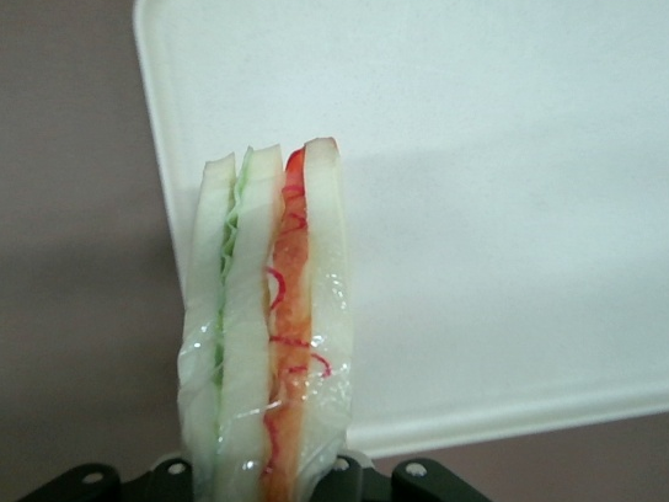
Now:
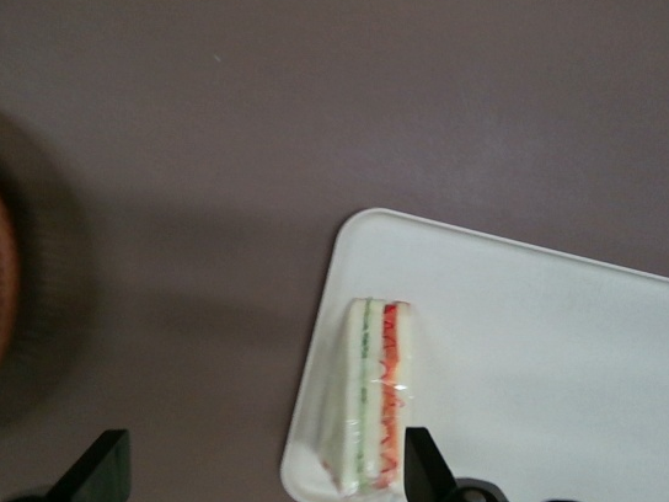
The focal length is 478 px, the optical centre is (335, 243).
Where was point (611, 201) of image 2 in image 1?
out of view
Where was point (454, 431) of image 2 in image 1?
[451, 284]
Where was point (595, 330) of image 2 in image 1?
[620, 42]
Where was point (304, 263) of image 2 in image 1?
[107, 99]
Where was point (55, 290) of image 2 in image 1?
out of view
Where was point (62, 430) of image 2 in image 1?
out of view
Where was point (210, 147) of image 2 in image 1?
out of view
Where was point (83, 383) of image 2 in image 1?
out of view
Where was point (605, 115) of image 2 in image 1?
out of view
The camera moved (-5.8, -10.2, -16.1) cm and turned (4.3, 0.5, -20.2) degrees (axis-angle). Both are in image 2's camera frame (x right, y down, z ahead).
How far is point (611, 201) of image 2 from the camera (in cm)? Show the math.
Match in image 1: out of view, so can't triangulate
Depth by eye ≈ 39.6 cm
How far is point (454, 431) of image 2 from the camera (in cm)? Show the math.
Match in image 1: (451, 284)
Lens distortion: small
Corrected for the turn = (451, 284) rotated by (-4.3, -0.5, 20.2) degrees = (420, 357)
Disparity in y = 357 - 431 = -74 px
Pixels from centre = 357 - 243 = 114 px
Depth = (focal length * move down - pixels from centre * move ahead) / disparity = (478 * (-10.2) - 114 * (-16.1)) / (-74) = (-4875.6 - (-1835.4)) / (-74) = -3040.2 / (-74) = 41.1 cm
